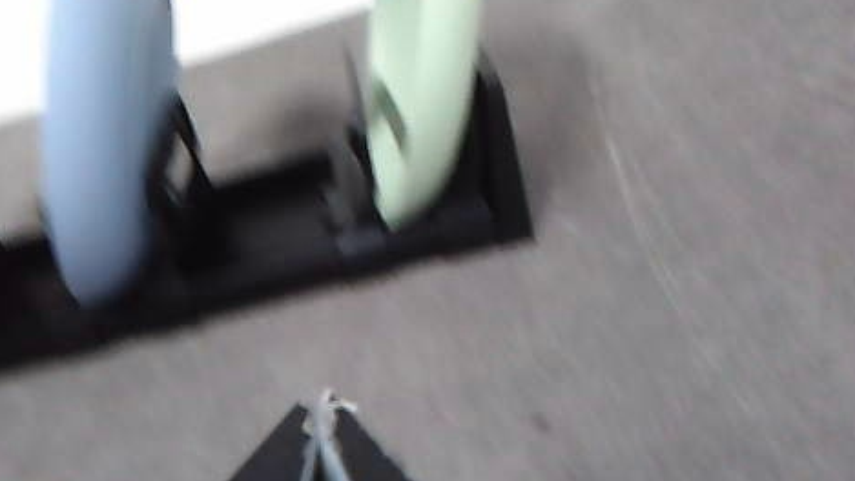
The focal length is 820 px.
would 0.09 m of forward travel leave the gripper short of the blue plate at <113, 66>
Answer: yes
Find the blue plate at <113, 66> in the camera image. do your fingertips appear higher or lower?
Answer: lower
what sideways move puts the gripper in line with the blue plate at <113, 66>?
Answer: 3.3 in to the left
